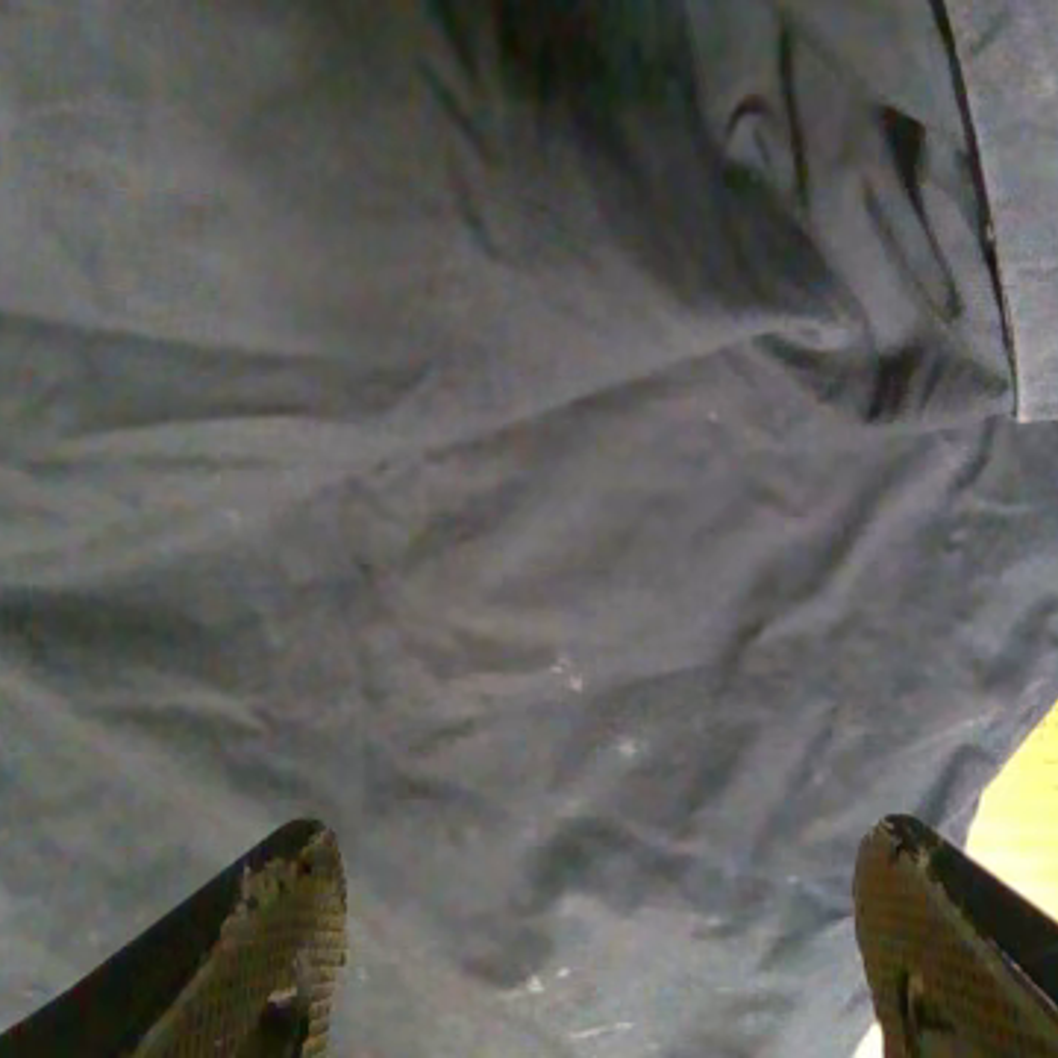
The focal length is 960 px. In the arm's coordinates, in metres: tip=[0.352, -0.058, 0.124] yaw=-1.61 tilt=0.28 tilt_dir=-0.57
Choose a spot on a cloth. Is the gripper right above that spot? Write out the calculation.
Cloth: at (521, 421)
Going straight down, the gripper lands at: (519, 550)
Gap right in the image ≈ 0.001 m
Gap up in the image ≈ 0.030 m
Image right, in the arm's axes = (cos(yaw), sin(yaw)) = (cos(-1.61), sin(-1.61)) = (-0.039, -0.999)
Image up, in the arm's axes = (-sin(yaw), cos(yaw)) = (0.999, -0.039)
Move = gap right × image right + gap up × image up = 0.001 × (-0.039, -0.999) + 0.030 × (0.999, -0.039) = (0.030, -0.002) m
Goal = tip + move = (0.352, -0.058) + (0.030, -0.002) = (0.382, -0.060) m
Distance to move = √(0.030² + (-0.002)²) = 0.030 m
Lined up (within 0.02 m)? 0.030 ≥ 0.02, so no
